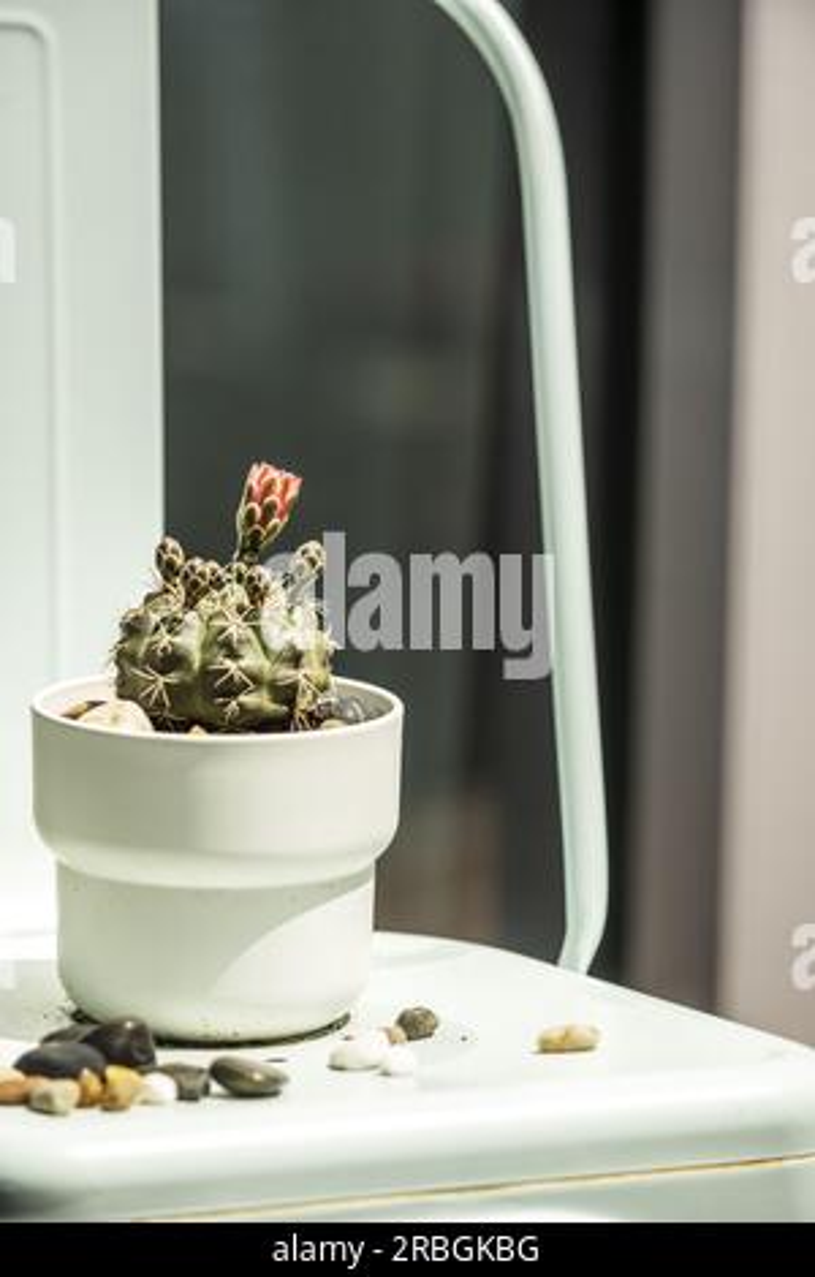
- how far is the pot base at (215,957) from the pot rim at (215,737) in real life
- 5.6 cm.
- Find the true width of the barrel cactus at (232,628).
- 4.9 cm.
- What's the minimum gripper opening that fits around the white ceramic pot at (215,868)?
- 8.1 cm.
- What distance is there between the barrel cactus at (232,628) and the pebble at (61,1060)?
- 11.3 cm.
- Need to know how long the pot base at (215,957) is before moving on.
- 7.5 cm.
